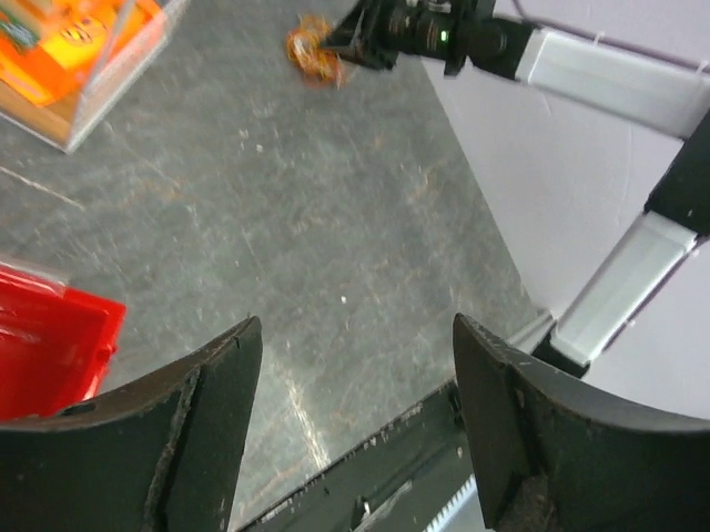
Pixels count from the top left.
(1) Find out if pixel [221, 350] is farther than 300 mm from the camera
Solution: nope
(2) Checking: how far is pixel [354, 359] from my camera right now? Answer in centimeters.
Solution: The depth is 49.1 cm.
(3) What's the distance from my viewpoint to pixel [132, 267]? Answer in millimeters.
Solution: That's 365 mm.
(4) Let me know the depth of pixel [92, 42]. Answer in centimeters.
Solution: It's about 35.3 cm away.
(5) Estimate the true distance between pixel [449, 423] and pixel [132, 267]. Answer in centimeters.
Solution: The distance is about 41.3 cm.
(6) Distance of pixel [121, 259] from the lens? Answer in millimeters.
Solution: Approximately 361 mm.
